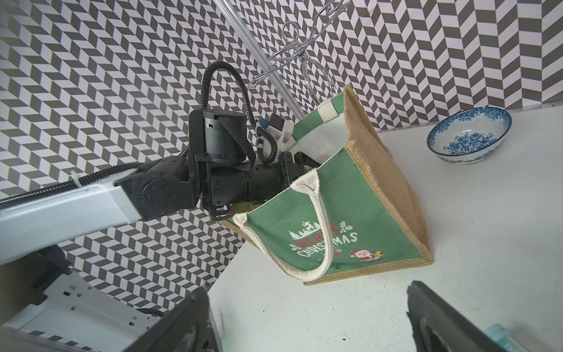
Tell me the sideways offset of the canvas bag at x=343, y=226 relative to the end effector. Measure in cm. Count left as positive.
-7
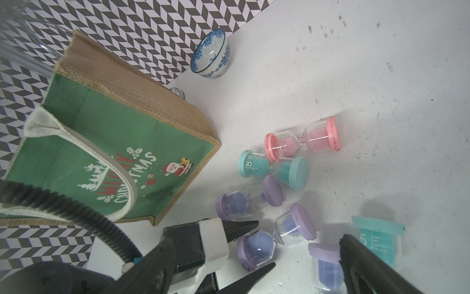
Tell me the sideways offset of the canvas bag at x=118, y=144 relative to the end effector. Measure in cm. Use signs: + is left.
20
